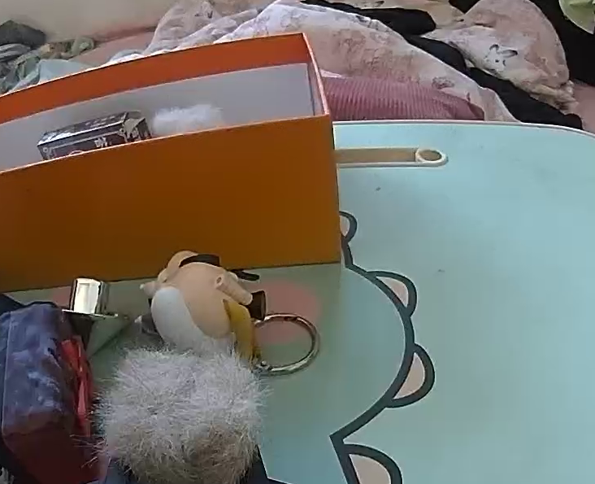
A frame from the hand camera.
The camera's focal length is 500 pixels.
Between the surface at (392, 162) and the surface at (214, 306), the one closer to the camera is the surface at (214, 306).
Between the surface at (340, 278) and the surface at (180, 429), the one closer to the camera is the surface at (180, 429).
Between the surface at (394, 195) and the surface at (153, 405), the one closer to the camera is the surface at (153, 405).
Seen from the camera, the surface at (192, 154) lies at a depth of 0.174 m.
